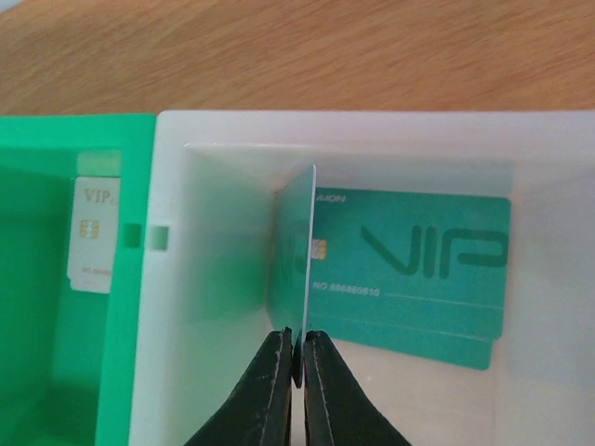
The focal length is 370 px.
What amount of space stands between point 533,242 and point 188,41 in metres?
0.186

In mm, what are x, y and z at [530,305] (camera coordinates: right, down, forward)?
(85, 31, 131)

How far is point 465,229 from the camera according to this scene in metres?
0.139

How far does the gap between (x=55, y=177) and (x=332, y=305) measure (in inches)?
5.99

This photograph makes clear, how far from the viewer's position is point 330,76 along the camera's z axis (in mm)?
170

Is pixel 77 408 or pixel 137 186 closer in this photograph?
pixel 137 186

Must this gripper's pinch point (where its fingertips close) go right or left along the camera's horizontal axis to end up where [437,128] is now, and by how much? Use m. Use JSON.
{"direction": "right", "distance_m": 0.032}

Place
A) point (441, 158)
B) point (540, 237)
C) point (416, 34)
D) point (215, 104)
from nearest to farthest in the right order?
point (441, 158) → point (540, 237) → point (416, 34) → point (215, 104)

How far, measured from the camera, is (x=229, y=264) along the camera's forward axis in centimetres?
12.5

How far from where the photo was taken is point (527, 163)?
0.273 ft

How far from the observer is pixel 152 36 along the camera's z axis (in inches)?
7.80

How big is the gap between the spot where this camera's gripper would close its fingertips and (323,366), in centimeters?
2.4

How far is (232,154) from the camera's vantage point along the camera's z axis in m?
0.101

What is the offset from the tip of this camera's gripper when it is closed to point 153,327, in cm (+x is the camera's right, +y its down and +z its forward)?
(-3.8, -0.5, 0.2)

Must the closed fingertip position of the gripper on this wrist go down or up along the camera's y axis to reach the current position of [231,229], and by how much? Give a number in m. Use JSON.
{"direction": "up", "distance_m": 0.031}

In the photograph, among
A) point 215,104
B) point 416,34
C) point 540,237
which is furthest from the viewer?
point 215,104

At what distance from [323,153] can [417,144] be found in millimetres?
22

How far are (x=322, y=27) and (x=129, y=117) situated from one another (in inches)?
4.34

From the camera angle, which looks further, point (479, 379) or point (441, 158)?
point (479, 379)

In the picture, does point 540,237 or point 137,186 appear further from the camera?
point 540,237

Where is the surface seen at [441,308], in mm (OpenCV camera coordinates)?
(57, 34, 141)

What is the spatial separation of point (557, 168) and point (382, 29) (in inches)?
4.42

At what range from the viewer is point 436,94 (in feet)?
0.516

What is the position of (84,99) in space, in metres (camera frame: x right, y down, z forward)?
(-0.121, -0.069, 0.208)

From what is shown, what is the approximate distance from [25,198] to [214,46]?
4.72 inches

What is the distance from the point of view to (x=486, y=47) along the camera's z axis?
15.3cm

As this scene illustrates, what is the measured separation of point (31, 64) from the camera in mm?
221
